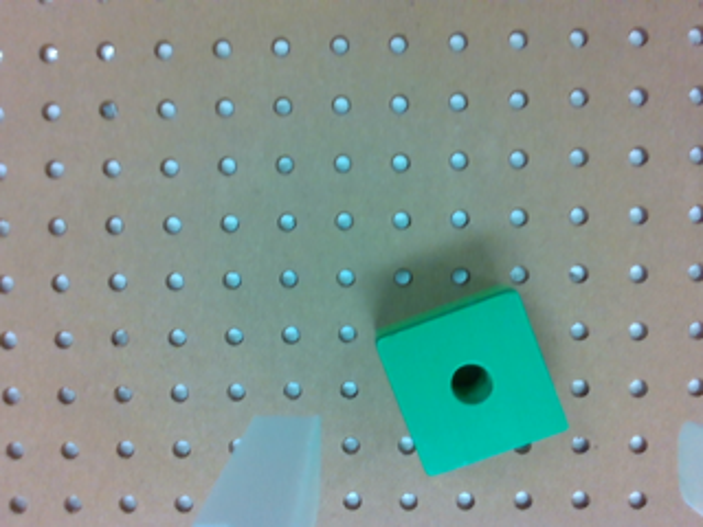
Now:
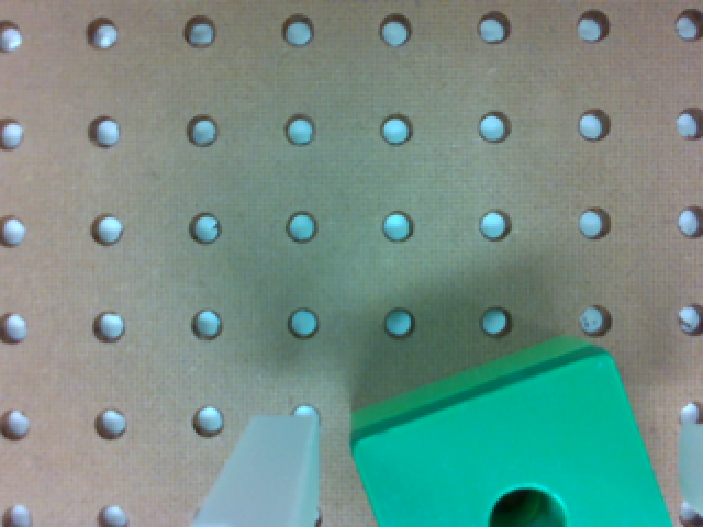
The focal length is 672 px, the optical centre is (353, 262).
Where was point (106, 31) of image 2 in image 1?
[228, 105]
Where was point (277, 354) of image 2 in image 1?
[331, 296]
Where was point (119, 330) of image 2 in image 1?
[238, 282]
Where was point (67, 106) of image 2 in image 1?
[206, 151]
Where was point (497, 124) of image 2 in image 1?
[460, 158]
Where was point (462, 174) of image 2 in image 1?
[440, 189]
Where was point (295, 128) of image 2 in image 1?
[339, 161]
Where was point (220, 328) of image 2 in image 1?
[296, 281]
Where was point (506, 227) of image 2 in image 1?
[466, 220]
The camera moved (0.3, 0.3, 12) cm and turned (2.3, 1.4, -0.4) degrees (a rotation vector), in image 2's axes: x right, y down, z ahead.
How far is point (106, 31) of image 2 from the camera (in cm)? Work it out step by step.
In image 1: (228, 105)
Lens distortion: small
With the camera's turn undone = (228, 105) rotated by (-2.3, -1.4, 0.4) degrees = (213, 132)
Disparity in x = 213 - 106 = 107 px
Pixels from centre = 213 - 353 = -140 px
Depth = (focal length × move right - pixels from centre × move ahead) / disparity = (672 × 0.3 - (-140) × 12) / 107 = (201.6 - (-1680)) / 107 = 1881.6 / 107 = 17.6 cm
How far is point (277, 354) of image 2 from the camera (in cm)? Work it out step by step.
In image 1: (331, 296)
Lens distortion: small
With the camera's turn undone = (331, 296) rotated by (-2.3, -1.4, 0.4) degrees = (314, 323)
Disparity in x = 314 - 277 = 37 px
Pixels from centre = 314 - 353 = -39 px
Depth = (focal length × move right - pixels from centre × move ahead) / disparity = (672 × 0.3 - (-39) × 12) / 37 = (201.6 - (-468)) / 37 = 669.6 / 37 = 18.1 cm
